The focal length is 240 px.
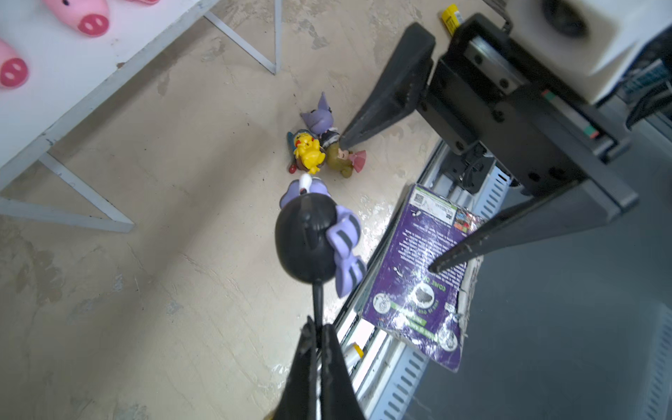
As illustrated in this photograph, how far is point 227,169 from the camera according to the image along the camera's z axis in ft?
1.037

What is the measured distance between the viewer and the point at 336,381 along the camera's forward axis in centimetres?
6.6

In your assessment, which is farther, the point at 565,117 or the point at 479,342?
the point at 479,342

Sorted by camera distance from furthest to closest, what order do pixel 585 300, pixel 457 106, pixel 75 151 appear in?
pixel 585 300 > pixel 75 151 > pixel 457 106

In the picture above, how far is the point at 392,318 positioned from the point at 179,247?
0.932ft

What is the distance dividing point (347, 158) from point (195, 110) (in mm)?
223

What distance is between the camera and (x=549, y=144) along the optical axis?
0.399 feet

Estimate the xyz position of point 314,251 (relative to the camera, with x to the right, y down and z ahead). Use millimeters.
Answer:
(-9, 14, 88)

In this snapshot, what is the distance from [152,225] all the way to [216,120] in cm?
15.5

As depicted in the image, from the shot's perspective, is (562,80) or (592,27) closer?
(592,27)

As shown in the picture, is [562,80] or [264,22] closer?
[562,80]

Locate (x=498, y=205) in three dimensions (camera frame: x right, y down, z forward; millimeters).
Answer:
(265, -8, 406)

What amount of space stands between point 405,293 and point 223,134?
1.054ft

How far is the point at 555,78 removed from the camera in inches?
4.92

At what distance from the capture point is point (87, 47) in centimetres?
15.0

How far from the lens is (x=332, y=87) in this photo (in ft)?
1.226

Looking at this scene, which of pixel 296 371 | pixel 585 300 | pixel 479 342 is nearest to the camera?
pixel 296 371

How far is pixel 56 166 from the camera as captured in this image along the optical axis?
0.267 meters

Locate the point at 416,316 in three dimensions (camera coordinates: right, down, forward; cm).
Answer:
(10.2, 12.8, 31.7)

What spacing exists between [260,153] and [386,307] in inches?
10.24

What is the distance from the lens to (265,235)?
1.034 feet

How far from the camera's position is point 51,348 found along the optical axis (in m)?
0.245

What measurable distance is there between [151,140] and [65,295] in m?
0.194
